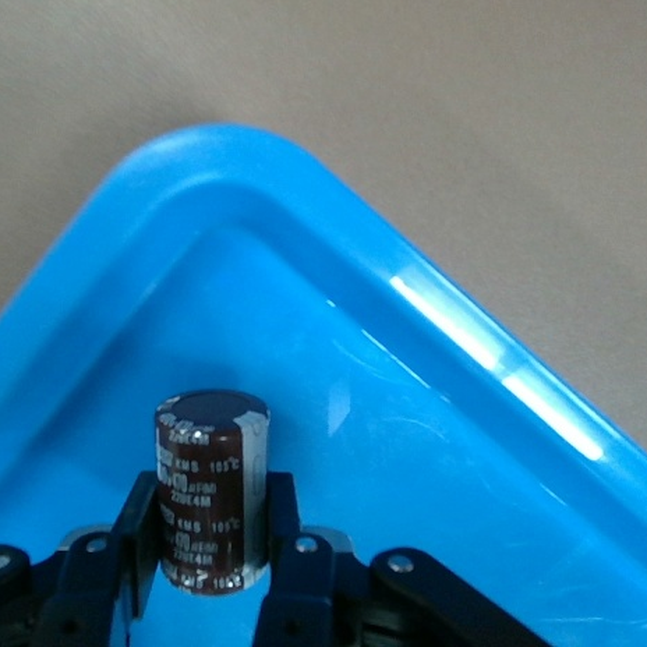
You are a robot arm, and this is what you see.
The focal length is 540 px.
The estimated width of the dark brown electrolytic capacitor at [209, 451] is 28 mm.
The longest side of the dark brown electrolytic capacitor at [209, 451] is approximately 51 mm.
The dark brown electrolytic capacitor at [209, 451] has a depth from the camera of 130 mm.
